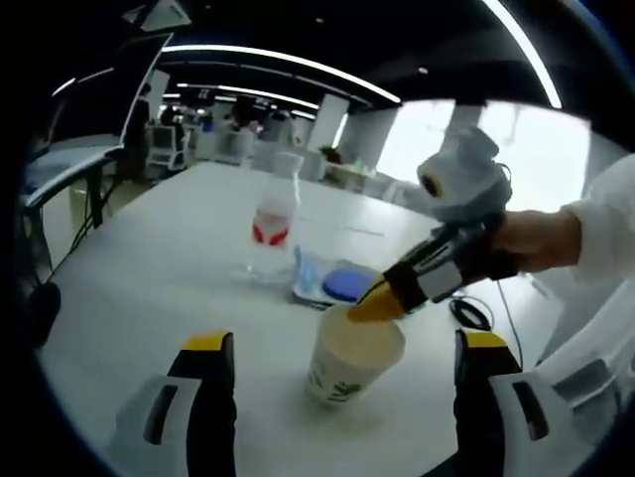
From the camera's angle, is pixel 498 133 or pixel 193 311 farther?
pixel 498 133

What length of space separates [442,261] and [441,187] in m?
0.063

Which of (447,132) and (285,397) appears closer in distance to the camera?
(285,397)

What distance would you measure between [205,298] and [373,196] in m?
3.210

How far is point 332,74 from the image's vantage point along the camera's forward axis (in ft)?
11.561

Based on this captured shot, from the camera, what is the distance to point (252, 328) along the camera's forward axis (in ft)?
0.687

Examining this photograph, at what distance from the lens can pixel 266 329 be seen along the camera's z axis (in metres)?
0.216

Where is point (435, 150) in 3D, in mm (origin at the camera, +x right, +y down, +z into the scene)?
(1600, -1545, 2964)

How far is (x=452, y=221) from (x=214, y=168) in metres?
0.981

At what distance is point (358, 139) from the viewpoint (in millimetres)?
5131

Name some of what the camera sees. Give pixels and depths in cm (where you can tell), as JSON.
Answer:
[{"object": "white paper cup", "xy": [349, 366], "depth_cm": 12.3}, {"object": "flat packet", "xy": [337, 282], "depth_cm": 32.7}, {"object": "white table", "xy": [149, 288]}, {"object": "dark cable", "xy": [472, 313]}, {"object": "clear water bottle", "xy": [273, 234]}]

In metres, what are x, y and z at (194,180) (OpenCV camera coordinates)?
(-0.494, -0.222, 0.582)

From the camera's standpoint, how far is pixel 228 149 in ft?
6.844

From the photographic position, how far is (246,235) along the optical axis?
15.36 inches

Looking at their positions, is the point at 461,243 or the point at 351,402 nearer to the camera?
the point at 461,243

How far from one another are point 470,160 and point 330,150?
3.728m

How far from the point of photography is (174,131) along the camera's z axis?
1.641m

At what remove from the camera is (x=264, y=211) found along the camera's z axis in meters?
0.237
